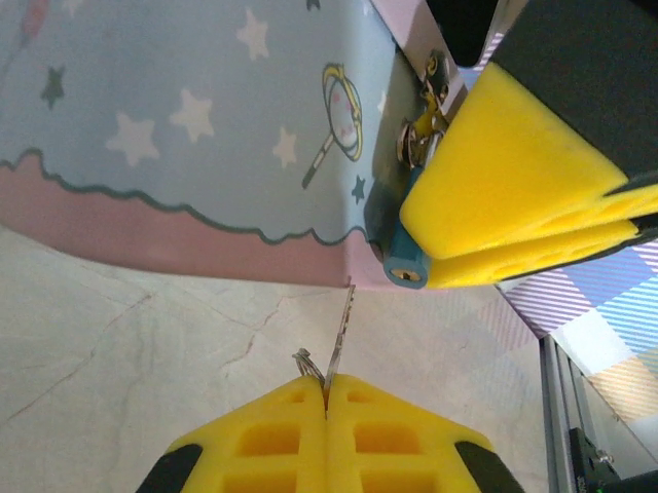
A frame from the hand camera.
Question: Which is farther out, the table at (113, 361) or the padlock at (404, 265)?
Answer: The table

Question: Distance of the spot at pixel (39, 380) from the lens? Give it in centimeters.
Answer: 13.0 centimeters

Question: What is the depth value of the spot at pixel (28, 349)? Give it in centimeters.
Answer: 13.3 centimeters

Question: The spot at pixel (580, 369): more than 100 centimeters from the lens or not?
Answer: No

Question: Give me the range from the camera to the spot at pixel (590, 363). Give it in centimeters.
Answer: 61.3 centimeters

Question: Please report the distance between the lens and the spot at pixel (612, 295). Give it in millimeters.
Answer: 581 millimeters

